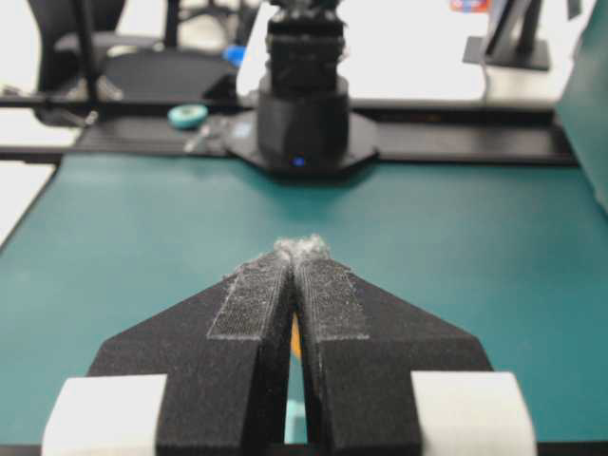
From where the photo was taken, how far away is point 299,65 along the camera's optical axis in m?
0.688

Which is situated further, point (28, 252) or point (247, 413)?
point (28, 252)

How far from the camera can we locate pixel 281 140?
0.749 metres

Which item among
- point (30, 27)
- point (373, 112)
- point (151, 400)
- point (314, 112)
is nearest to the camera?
point (151, 400)

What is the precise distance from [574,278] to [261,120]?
399mm

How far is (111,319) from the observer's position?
1.784 feet

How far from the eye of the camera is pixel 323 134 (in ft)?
2.445

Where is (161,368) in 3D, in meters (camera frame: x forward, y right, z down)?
(0.080, -0.018, 0.017)

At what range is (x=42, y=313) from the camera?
545 mm

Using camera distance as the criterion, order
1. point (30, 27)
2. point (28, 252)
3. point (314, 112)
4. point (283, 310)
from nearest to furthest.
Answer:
point (283, 310) → point (28, 252) → point (314, 112) → point (30, 27)

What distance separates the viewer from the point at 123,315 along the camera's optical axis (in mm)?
548

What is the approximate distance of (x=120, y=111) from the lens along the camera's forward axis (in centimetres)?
90.7

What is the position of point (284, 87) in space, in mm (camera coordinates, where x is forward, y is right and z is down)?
(717, -18, -173)

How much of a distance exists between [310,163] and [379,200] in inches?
3.82

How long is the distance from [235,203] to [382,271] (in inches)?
7.80

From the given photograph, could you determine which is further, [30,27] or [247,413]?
[30,27]

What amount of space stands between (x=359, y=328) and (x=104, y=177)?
2.330ft

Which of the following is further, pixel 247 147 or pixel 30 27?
pixel 30 27

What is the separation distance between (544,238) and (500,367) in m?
0.223

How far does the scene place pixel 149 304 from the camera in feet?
1.846

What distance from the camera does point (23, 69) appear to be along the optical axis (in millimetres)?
1495

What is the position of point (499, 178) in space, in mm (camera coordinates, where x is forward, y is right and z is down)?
(803, 259, -76)

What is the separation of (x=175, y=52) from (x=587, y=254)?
48.76 inches
